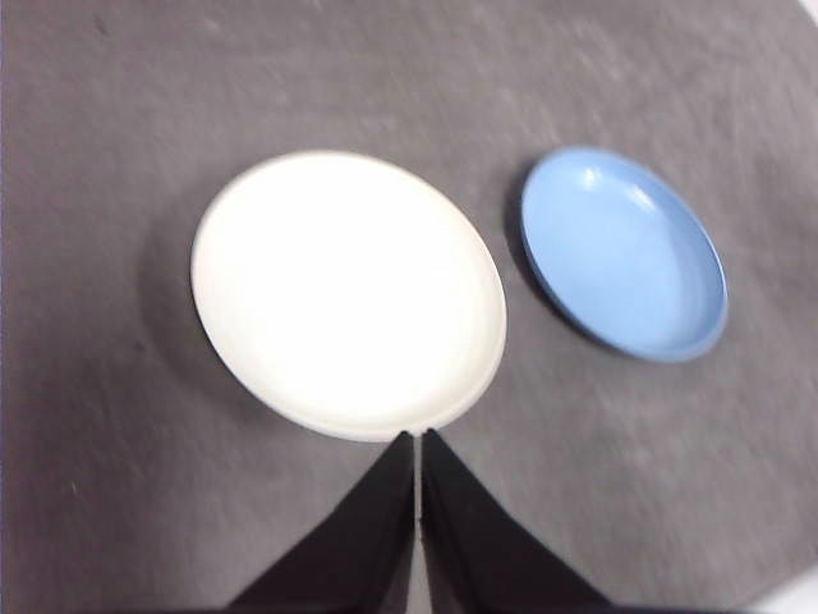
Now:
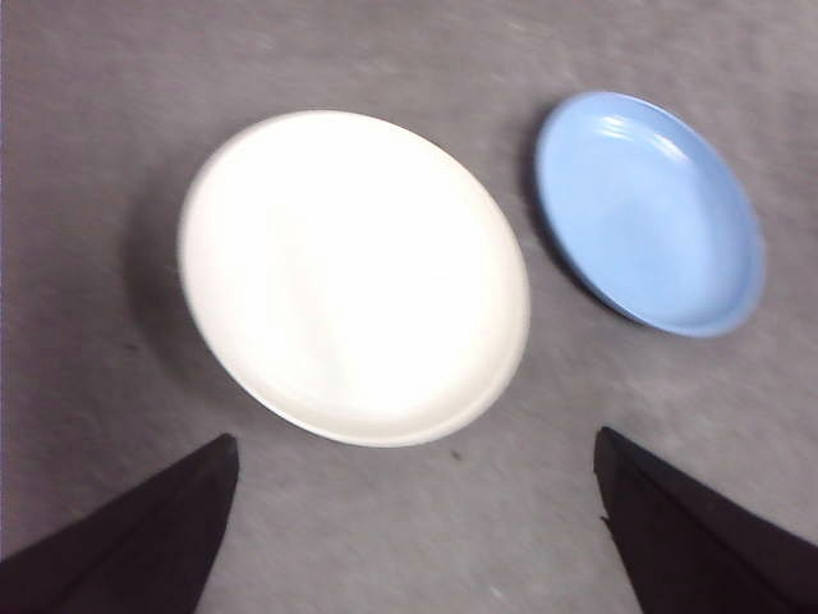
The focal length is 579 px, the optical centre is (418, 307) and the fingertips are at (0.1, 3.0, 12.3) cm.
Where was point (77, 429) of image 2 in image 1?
[82, 415]
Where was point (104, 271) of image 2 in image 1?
[120, 279]
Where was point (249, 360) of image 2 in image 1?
[246, 358]
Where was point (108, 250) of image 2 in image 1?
[126, 260]
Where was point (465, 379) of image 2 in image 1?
[445, 387]
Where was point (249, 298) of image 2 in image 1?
[251, 308]
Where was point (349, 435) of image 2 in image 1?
[331, 426]
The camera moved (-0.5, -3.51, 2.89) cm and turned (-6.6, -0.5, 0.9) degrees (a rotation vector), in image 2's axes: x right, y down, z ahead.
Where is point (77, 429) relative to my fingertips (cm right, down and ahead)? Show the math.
Match in image 1: (82, 415)
Lens distortion: small
Without the rotation = (82, 415) rotated by (6.6, 0.5, -0.9) degrees = (95, 352)
Shift in y = 352 - 429 = -77 px
Pixels from centre = 352 - 307 = 45 px
Depth = (focal length × move down - pixels from centre × move ahead) / shift = (579 × (-3.51) - 45 × 2.89) / (-77) = (-2032.29 - 130.05) / (-77) = -2162.34 / (-77) = 28.1 cm
Right of the camera ≈ -16.4 cm
Down from the camera ≈ 5.8 cm
Offset = (right, down, depth) - fingertips = (-16.4, 5.8, 28.1) - (0.1, 3.0, 12.3) = (-16.5, 2.8, 15.8) cm
Is that point where the fingertips would close? no
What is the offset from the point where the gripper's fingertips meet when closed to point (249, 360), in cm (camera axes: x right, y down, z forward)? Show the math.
Match in image 1: (246, 358)
Lens distortion: small
Without the rotation = (246, 358) rotated by (6.6, 0.5, -0.9) degrees = (252, 294)
Shift in y = 294 - 360 = -66 px
Pixels from centre = 294 - 307 = -13 px
Depth = (focal length × move down - pixels from centre × move ahead) / shift = (579 × (-3.51) - (-13) × 2.89) / (-66) = (-2032.29 - (-37.57)) / (-66) = -1994.72 / (-66) = 30.2 cm
Right of the camera = (x - centre x) × depth / focal length = (249 - 418) × 30.2 / 579 = -8.8 cm
Down from the camera = (y - centre y) × depth / focal length = (360 - 307) × 30.2 / 579 = 2.8 cm
Offset = (right, down, depth) - fingertips = (-8.8, 2.8, 30.2) - (0.1, 3.0, 12.3) = (-8.9, -0.2, 17.9) cm
Is that point where the fingertips would close? no
